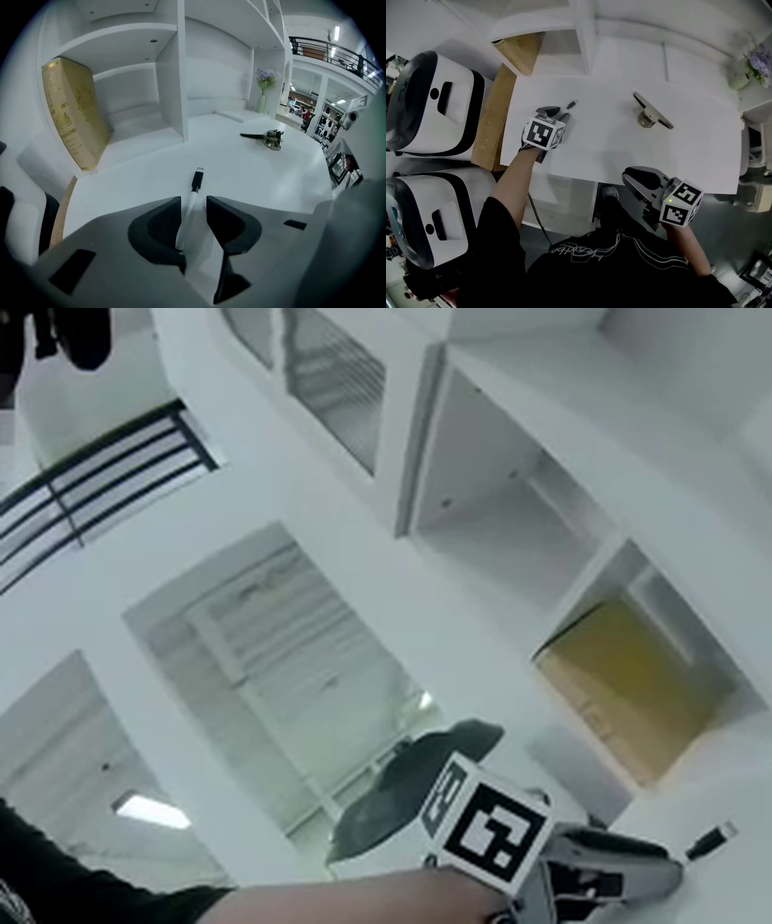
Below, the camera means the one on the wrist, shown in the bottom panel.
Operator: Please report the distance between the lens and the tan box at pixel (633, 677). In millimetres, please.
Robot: Approximately 537 millimetres.
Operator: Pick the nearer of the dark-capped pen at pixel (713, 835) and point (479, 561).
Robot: It looks like the dark-capped pen at pixel (713, 835) is nearer.
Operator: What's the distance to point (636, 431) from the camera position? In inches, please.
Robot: Approximately 17 inches.
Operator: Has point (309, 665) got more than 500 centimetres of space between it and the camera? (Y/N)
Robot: N
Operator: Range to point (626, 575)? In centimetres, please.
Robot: Roughly 56 centimetres.
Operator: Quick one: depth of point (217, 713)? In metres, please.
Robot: Approximately 3.34 metres.
